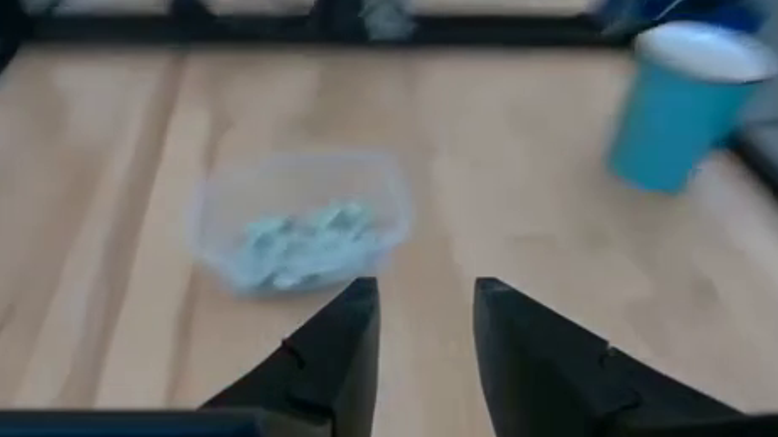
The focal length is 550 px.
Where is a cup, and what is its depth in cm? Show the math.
Position in the image: (707, 64)
Edge pixels: (638, 68), (725, 138)
Size in pixels = √((725 - 638)² + (138 - 68)²) = 112 px
Physical size ≈ 8.9 cm
Depth = focal length × physical size / size in pixels = 550 × 8.9 / 112 = 43.7 cm
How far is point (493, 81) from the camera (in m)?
0.588
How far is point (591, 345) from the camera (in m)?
0.075
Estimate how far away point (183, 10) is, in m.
0.607
